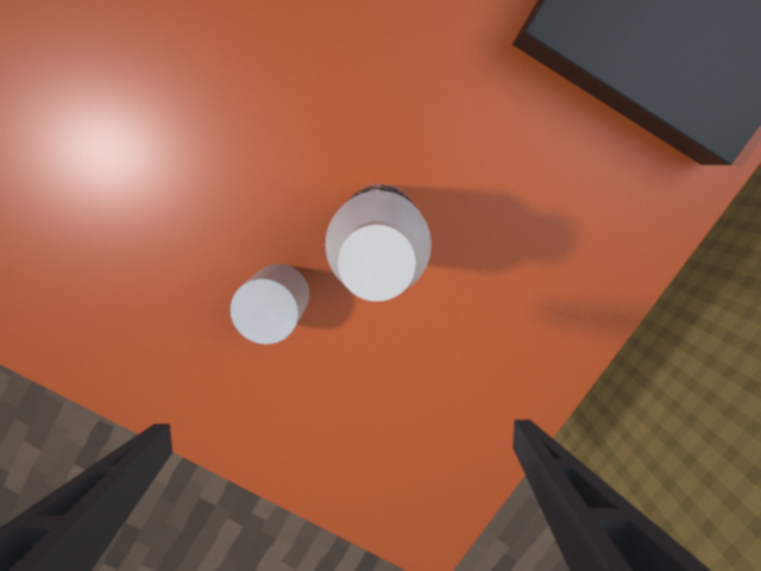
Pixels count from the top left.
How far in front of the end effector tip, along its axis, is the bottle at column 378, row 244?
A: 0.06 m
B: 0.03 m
A: 0.06 m
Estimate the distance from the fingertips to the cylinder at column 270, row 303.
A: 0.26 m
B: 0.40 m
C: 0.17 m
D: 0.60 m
C: 0.17 m
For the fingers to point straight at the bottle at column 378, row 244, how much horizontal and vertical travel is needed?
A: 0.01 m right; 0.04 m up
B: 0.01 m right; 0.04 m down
A: 0.01 m right; 0.04 m up
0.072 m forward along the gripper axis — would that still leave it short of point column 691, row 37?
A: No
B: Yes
B: Yes
